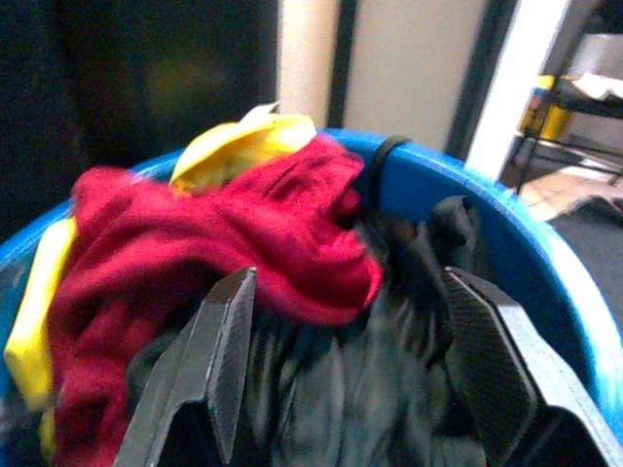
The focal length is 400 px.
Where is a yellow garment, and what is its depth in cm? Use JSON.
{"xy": [230, 148], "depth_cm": 25.1}
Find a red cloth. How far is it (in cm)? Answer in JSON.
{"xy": [152, 247], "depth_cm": 17.2}
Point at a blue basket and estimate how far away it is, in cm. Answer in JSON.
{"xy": [539, 271], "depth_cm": 20.2}
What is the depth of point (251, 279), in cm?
10.6
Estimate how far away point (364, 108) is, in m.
0.888
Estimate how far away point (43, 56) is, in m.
0.229
